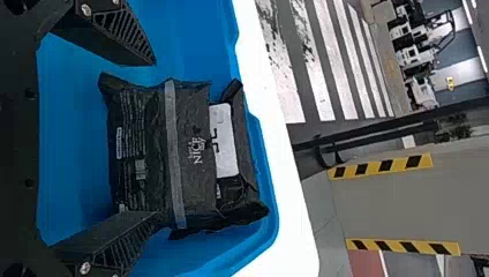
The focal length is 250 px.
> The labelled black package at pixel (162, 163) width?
That'd be about 79 mm.
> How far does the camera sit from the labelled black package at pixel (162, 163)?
Estimated at 189 mm.
